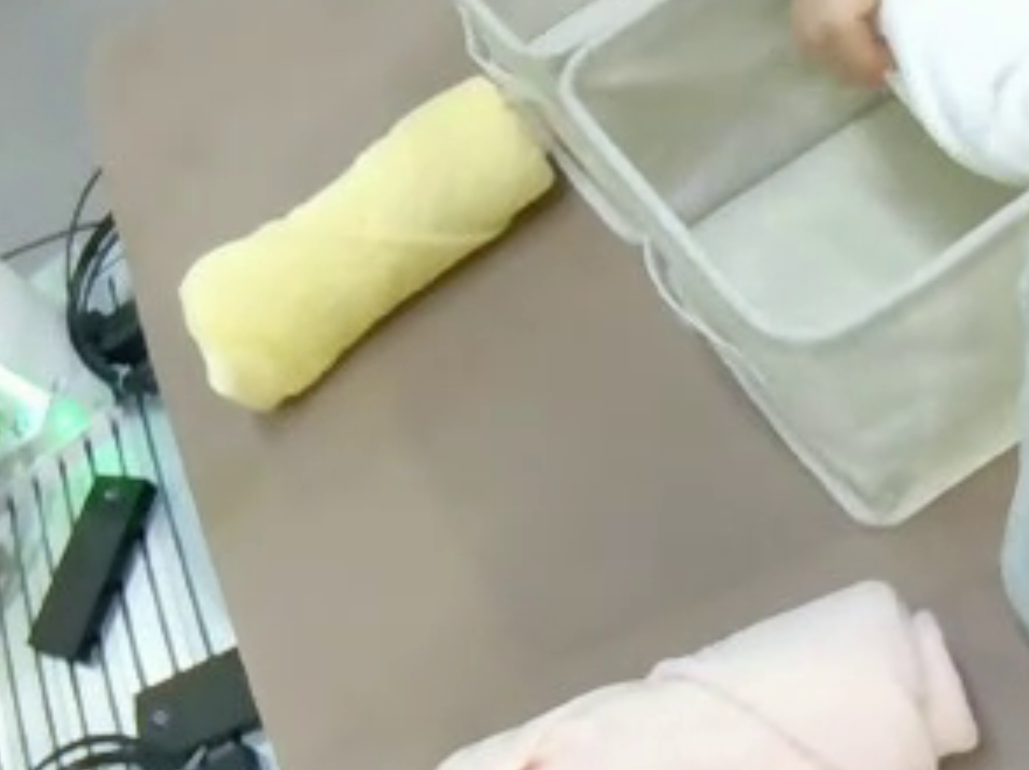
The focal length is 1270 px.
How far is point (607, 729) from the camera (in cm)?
47.1
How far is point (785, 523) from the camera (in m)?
0.569
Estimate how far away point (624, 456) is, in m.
0.619
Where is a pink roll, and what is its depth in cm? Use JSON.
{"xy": [778, 743], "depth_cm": 44.4}
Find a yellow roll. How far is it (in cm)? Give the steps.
Pixel: (278, 299)
Edges: (204, 358), (526, 134)
Size in the image = √((526 − 204)² + (358 − 134)²) = 392 px
Actual size ≈ 21.5 cm
Depth = focal length × actual size / size in the image = 1270 × 21.5 / 392 = 69.7 cm
